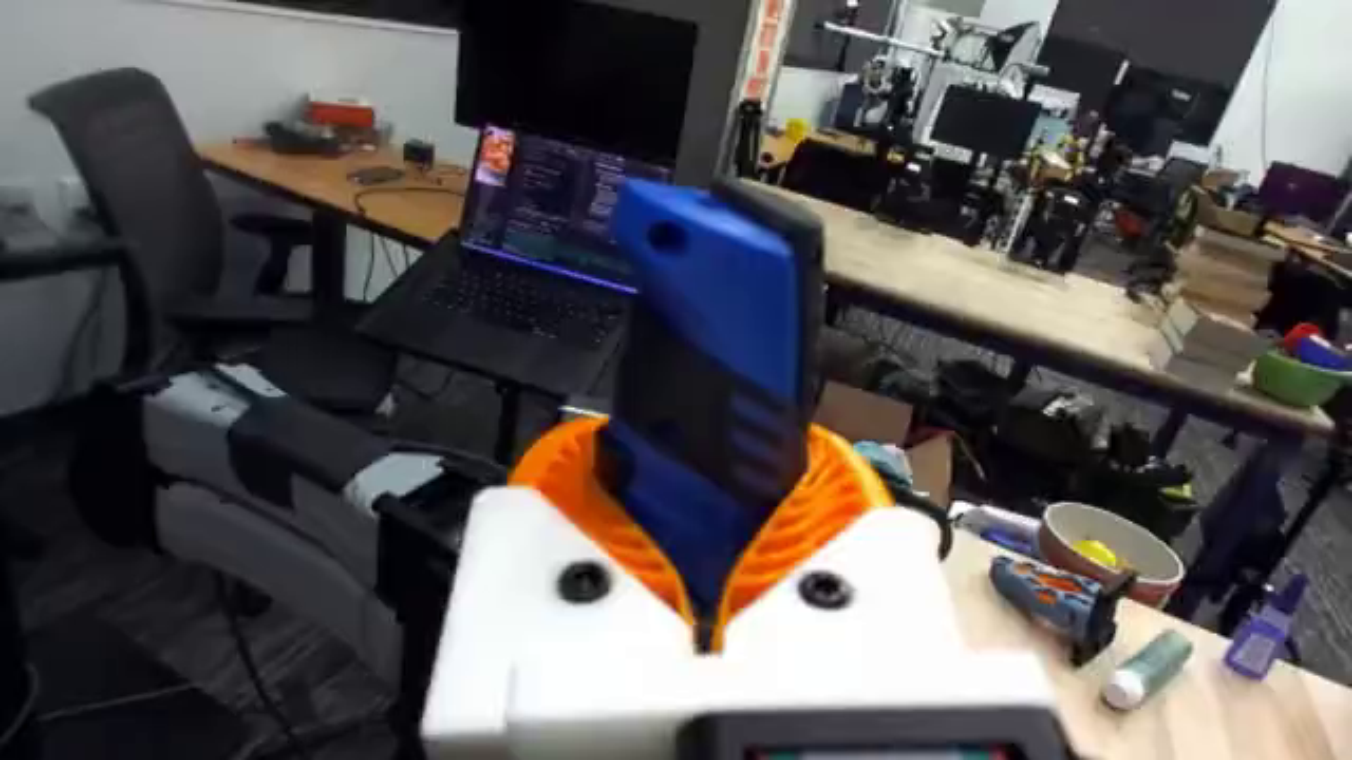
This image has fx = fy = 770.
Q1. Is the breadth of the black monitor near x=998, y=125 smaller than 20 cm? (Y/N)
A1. N

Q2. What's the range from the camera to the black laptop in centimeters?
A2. roughly 110.9 cm

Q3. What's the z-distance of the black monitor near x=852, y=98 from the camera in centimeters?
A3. roughly 505.7 cm

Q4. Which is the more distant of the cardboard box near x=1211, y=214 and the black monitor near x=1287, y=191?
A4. the black monitor

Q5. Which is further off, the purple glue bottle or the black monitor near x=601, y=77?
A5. the black monitor

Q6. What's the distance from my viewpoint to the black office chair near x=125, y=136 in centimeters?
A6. roughly 135.7 cm

